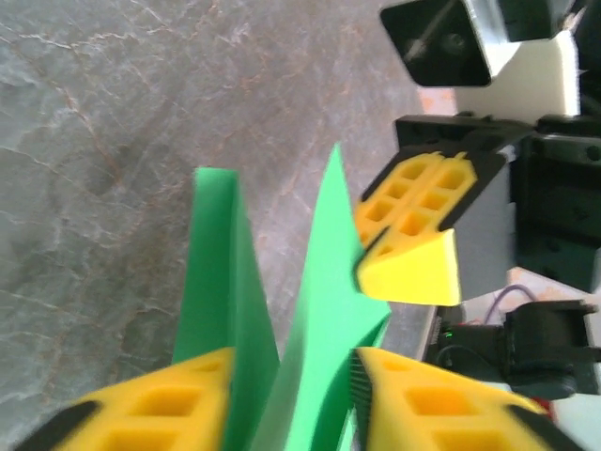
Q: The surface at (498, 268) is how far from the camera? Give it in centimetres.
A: 15.1 centimeters
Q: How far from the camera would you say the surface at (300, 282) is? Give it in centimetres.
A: 24.6 centimeters
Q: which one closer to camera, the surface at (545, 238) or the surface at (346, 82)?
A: The surface at (545, 238)
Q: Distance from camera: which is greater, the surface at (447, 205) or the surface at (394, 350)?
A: The surface at (394, 350)
